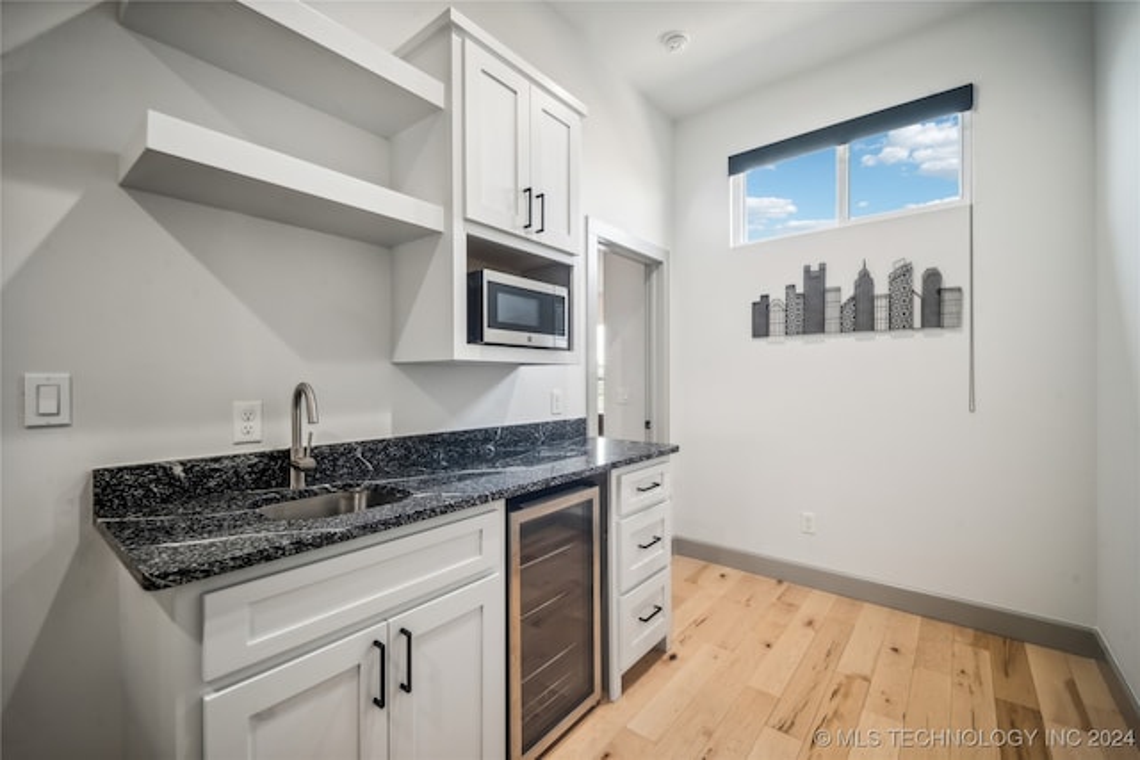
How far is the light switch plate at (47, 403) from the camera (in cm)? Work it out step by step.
Edge pixels: (47, 372), (47, 427)
Real size: about 12.3 cm
Apparent size = 427 - 372 = 55 px
Focal length: about 480 px
Distance = focal length * real size / apparent size = 480 * 12.3 / 55 = 107.3 cm
